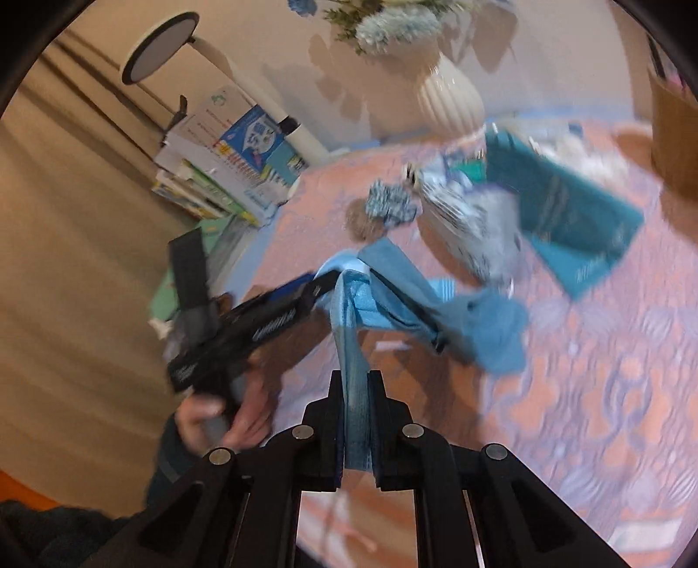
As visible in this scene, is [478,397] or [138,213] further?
[138,213]

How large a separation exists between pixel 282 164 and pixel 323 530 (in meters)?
0.614

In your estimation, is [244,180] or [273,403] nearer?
[273,403]

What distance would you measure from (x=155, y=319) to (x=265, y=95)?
1.770 feet

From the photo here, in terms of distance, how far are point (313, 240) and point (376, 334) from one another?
187 mm

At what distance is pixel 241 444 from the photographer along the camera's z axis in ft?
0.680

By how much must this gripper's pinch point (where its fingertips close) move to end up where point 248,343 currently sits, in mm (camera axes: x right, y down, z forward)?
(-73, -12, 49)

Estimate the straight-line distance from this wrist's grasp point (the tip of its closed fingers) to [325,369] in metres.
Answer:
0.120

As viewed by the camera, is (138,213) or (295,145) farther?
(138,213)

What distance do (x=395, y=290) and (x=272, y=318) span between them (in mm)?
87

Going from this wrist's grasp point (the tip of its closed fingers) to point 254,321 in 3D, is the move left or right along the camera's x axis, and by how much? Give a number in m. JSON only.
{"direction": "left", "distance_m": 0.069}

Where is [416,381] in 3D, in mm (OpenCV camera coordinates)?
(48, 54, 191)

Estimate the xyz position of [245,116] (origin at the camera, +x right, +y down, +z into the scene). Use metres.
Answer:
(-0.214, -0.384, 0.409)

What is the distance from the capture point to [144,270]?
0.543 metres

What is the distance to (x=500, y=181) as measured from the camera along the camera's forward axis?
0.521 ft

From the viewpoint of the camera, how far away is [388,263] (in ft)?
0.503

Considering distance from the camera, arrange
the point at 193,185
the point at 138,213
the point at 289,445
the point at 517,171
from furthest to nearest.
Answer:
the point at 138,213
the point at 193,185
the point at 517,171
the point at 289,445

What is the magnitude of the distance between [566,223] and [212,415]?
0.303 m

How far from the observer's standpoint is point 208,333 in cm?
17.2

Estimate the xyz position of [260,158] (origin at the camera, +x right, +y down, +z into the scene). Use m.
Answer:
(-0.187, -0.305, 0.465)

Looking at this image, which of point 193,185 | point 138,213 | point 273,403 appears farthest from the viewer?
point 138,213

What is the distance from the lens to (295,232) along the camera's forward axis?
390mm

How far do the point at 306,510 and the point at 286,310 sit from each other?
169mm

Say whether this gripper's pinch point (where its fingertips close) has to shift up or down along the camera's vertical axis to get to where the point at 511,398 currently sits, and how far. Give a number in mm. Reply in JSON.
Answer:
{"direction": "down", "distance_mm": 22}

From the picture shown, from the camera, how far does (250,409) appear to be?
0.214m

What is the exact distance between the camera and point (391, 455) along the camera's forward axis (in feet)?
0.229

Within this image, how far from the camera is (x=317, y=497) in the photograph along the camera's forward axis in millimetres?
181
